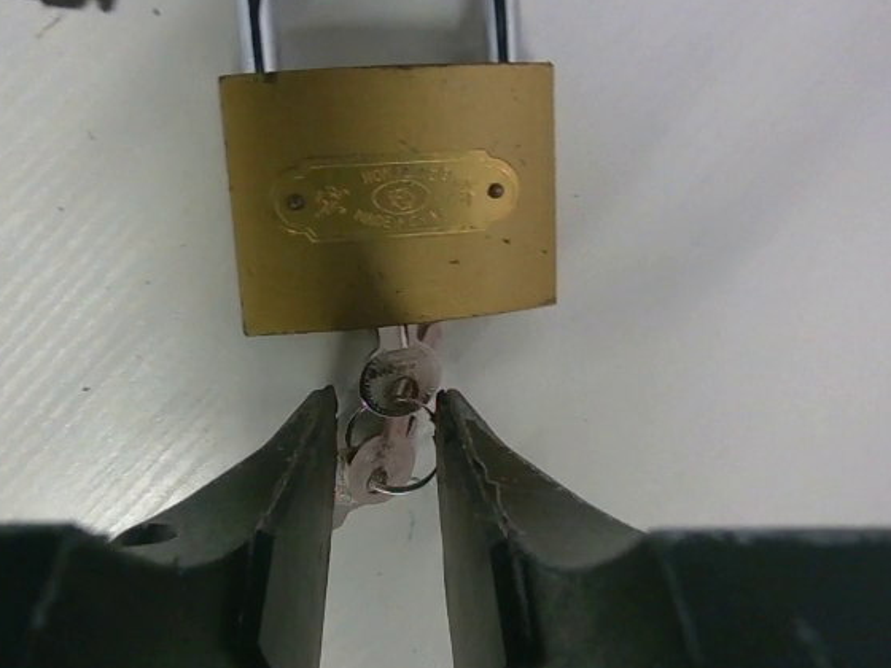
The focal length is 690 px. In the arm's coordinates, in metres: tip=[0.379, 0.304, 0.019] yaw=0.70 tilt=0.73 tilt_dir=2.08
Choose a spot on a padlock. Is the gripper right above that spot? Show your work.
Padlock: at (393, 156)
Going straight down, the gripper lands at: (384, 400)
Offset right in the image ≈ 0.000 m
Offset up in the image ≈ 0.051 m
Image right, in the arm's axes = (cos(yaw), sin(yaw)) = (cos(0.70), sin(0.70)) = (0.765, 0.644)
Image up, in the arm's axes = (-sin(yaw), cos(yaw)) = (-0.644, 0.765)
Move = offset right * image right + offset up * image up = 0.000 * (0.765, 0.644) + 0.051 * (-0.644, 0.765) = (-0.033, 0.039) m
New position = tip + move = (0.379, 0.304) + (-0.033, 0.039) = (0.346, 0.343) m
Length of the move = sqrt((-0.033)^2 + 0.039^2) = 0.051 m
Lined up (within 0.02 m)? 0.051 >= 0.02, so no
